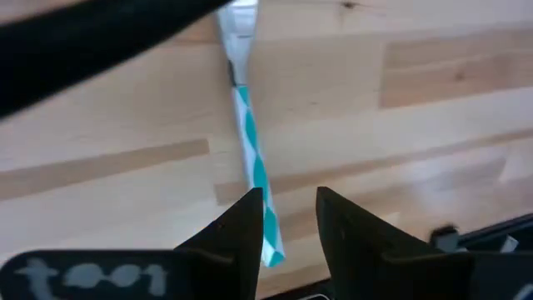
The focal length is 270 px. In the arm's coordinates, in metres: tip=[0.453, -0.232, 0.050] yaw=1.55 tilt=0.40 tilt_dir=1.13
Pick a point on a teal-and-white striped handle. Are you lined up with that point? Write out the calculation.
Teal-and-white striped handle: at (252, 162)
Going straight down, the gripper lands at: (259, 152)
Offset right in the image ≈ -0.004 m
Offset up in the image ≈ -0.005 m
Image right, in the arm's axes = (cos(yaw), sin(yaw)) = (cos(1.55), sin(1.55)) = (0.021, 1.000)
Image up, in the arm's axes = (-sin(yaw), cos(yaw)) = (-1.000, 0.021)
Move = offset right * image right + offset up * image up = -0.004 * (0.021, 1.000) + (-0.005) * (-1.000, 0.021) = (0.005, -0.004) m
Goal = tip + move = (0.453, -0.232) + (0.005, -0.004) = (0.458, -0.236) m
Distance to move = sqrt(0.005^2 + (-0.004)^2) = 0.006 m
Lined up (within 0.02 m)? 0.006 < 0.02, so yes
